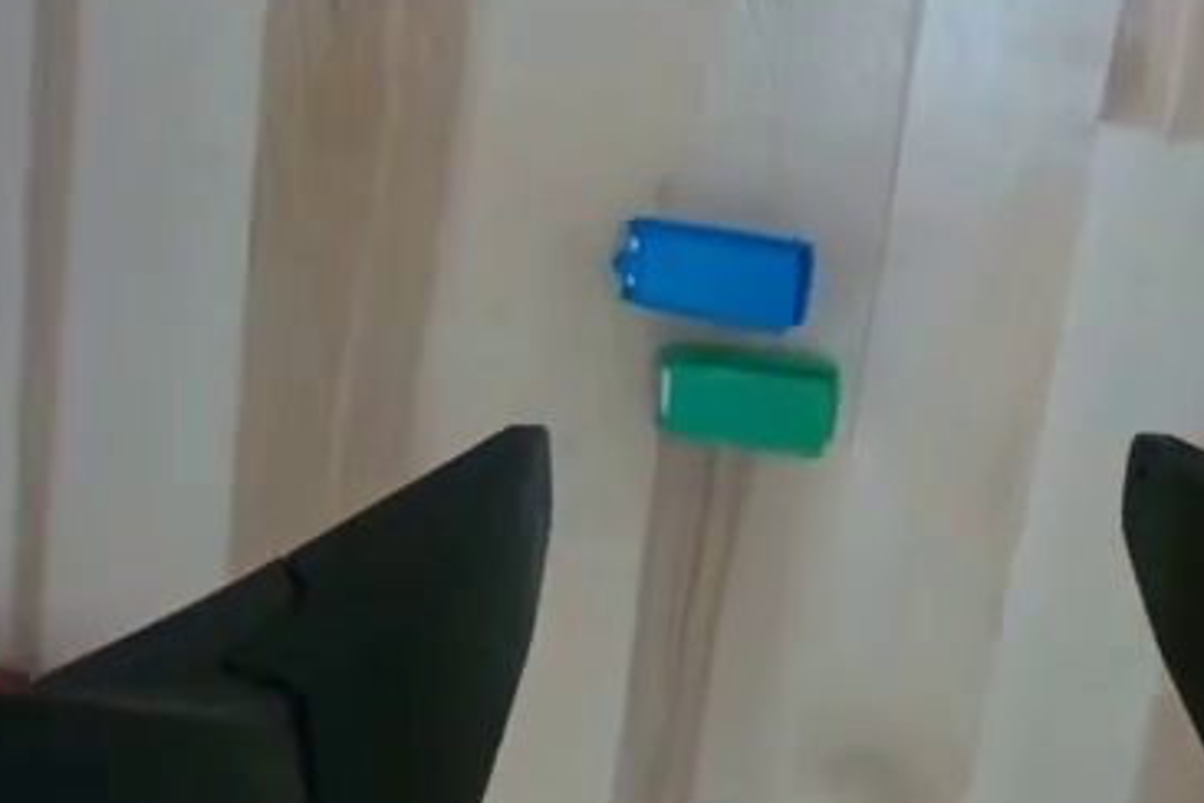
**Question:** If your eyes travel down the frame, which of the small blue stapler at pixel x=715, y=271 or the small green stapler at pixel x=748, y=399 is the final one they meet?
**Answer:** the small green stapler

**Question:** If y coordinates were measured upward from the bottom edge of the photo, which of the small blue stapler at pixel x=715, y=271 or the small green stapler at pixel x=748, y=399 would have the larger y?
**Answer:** the small blue stapler

